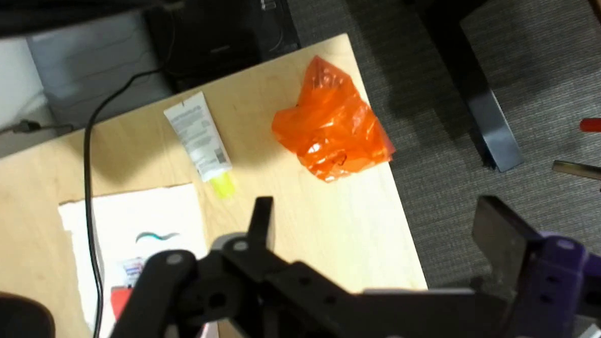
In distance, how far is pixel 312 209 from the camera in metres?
0.456

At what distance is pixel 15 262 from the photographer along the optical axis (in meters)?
0.500

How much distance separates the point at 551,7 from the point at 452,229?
29.10 inches

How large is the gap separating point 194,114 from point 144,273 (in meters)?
0.360

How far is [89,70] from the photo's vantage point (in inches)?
40.59

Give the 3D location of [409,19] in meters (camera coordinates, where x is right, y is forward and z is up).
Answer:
(0.333, 1.139, 0.458)

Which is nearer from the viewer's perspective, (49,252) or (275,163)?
(275,163)

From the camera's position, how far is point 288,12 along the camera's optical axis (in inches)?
37.92

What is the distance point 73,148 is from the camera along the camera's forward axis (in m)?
0.468

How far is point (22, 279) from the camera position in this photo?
0.504m

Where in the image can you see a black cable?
(87, 182)

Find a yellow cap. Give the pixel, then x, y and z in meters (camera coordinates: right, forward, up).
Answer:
[223, 186], at (-0.090, 0.437, -0.021)

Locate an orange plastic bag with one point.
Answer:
(332, 127)

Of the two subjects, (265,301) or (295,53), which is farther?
(295,53)

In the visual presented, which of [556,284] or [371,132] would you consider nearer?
[556,284]

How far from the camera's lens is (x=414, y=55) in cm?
115.5

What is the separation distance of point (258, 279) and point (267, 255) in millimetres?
14

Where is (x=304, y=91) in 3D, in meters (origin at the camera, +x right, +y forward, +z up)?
(0.005, 0.431, 0.090)

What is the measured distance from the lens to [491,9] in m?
1.119

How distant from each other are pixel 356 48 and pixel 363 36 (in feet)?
0.134
